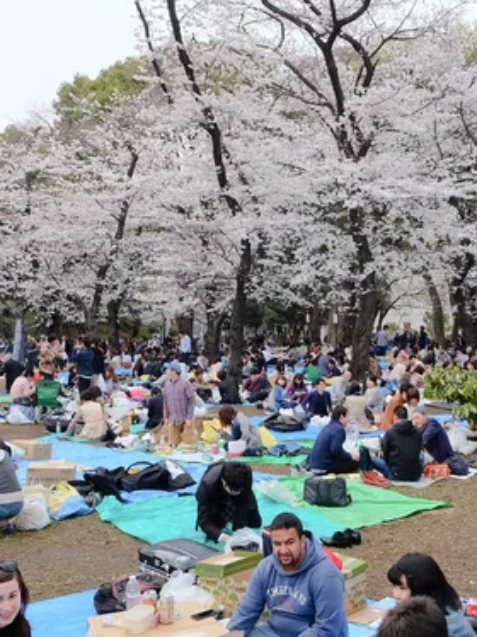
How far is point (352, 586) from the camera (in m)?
4.76
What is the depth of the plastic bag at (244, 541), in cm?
537.9
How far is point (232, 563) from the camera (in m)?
4.53
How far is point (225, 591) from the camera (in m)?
4.50
